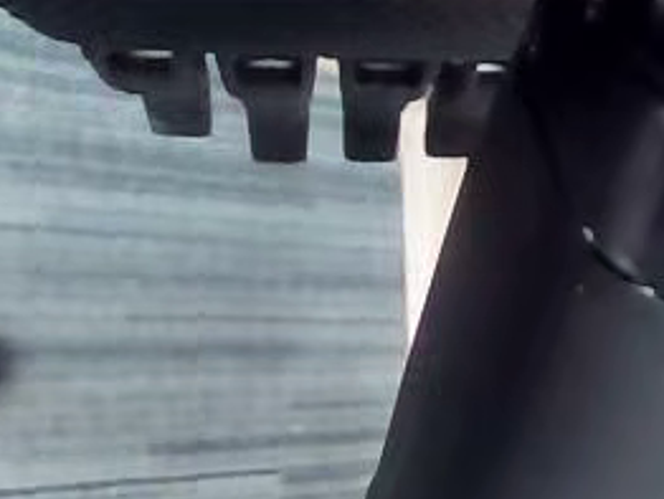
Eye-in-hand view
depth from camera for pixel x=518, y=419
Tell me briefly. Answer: Roughly 1.8 inches from the viewpoint.
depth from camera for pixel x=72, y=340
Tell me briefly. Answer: Roughly 22.6 inches from the viewpoint.
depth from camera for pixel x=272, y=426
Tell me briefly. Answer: Roughly 24.3 inches from the viewpoint.
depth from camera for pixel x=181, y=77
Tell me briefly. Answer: Roughly 4.9 inches from the viewpoint.
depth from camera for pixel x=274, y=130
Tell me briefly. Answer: Roughly 6.4 inches from the viewpoint.
